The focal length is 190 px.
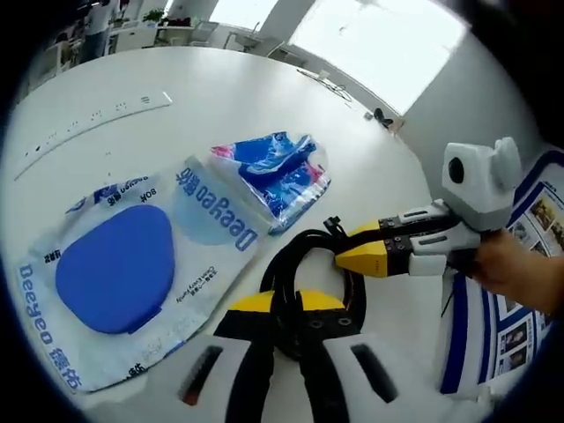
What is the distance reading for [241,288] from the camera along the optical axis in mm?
122

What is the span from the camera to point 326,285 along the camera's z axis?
0.15m

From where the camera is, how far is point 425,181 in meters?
0.75

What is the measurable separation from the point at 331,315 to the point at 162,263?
10.3cm

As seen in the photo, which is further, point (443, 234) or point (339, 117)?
point (339, 117)

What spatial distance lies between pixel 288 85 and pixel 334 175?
1.478 feet

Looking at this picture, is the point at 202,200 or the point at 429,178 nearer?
the point at 202,200

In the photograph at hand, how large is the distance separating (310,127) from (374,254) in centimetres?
30.6

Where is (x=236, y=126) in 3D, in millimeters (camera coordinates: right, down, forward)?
(-72, -117, 237)

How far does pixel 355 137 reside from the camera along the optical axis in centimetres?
48.0

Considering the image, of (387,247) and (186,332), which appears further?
(387,247)

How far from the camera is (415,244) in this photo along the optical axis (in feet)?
0.39

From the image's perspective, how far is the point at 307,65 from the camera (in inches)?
71.90

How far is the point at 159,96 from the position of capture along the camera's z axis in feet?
0.67

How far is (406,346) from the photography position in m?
0.15

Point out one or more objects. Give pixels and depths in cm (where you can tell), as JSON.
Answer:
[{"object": "round white bench", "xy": [220, 106], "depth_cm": 25.4}, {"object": "long white power strip", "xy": [92, 119]}, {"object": "blue oval insert", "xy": [119, 269]}, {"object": "coiled black cable", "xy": [304, 273]}, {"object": "crinkled blue-and-pink plastic packet", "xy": [278, 172], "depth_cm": 18.1}]

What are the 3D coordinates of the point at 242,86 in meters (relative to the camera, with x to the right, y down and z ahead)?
(-0.102, -0.279, 0.346)
